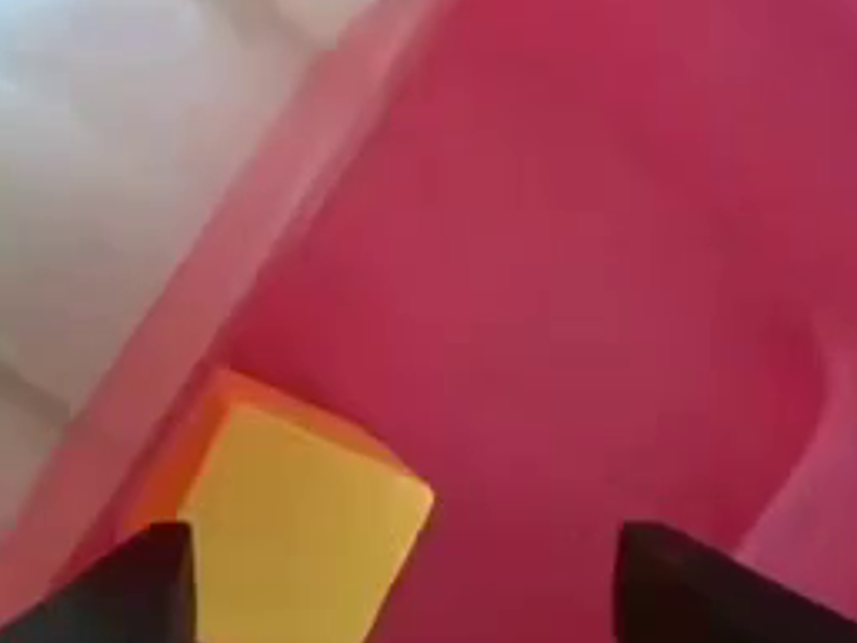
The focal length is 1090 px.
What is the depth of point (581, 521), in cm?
17.8
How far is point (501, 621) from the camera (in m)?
0.178
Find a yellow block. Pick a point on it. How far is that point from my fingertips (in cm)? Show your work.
Where the fingertips would meet: pixel (405, 571), depth ≈ 10.9 cm
Yellow block: pixel (291, 571), depth ≈ 13.6 cm
Ahead = object depth − fingertip depth = 13.6 − 10.9 = 2.7 cm
Right of the fingertips ≈ -1.2 cm
Down from the fingertips ≈ 0.5 cm
Total distance = √(ahead² + right² + down²) = √(2.7² + (-1.2)² + 0.5²) = 3.0 cm
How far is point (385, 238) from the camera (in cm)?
15.8
